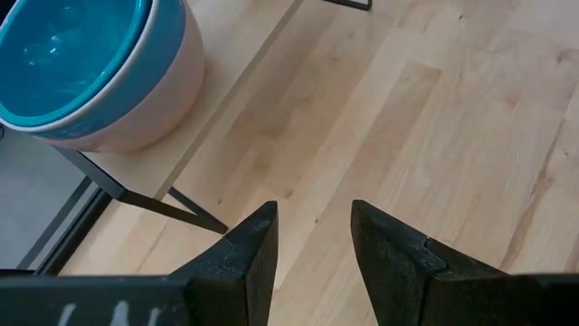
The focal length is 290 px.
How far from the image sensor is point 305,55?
45.9 cm

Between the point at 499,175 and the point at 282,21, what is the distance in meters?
0.292

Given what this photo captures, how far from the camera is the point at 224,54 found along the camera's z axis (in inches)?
11.71

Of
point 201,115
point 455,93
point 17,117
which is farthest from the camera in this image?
point 455,93

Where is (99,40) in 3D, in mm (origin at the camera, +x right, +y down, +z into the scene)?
(-161, -106, 243)

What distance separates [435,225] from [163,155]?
29.4 centimetres

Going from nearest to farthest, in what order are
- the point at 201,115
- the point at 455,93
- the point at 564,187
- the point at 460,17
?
the point at 201,115, the point at 564,187, the point at 455,93, the point at 460,17

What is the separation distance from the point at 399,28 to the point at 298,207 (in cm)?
30.4

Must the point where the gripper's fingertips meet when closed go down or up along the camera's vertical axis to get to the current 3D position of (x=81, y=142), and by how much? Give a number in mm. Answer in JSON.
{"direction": "up", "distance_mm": 37}

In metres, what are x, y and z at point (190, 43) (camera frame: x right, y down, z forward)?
(-0.082, -0.098, 0.234)

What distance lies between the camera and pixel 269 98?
446 mm

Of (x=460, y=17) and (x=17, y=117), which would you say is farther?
(x=460, y=17)

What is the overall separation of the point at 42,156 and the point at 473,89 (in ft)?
7.380

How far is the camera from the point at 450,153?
34.9 centimetres

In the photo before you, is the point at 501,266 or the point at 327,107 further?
the point at 327,107

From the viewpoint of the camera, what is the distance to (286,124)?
422mm

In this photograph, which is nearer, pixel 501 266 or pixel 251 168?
pixel 501 266

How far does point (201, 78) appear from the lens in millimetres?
264

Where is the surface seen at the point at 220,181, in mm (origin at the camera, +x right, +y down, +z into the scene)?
(-102, 22, 416)

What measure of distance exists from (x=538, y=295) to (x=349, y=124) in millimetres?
371

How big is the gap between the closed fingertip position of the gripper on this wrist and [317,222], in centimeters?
25.6

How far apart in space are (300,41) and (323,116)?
0.486 feet

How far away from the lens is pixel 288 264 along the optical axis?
0.351 meters

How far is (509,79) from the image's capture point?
363 millimetres

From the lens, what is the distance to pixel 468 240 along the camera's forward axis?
31.1cm

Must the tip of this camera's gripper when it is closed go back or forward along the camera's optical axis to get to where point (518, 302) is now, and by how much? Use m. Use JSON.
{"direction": "back", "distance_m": 0.071}

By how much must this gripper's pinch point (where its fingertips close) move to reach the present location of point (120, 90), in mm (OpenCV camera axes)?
(-123, -69, 82)
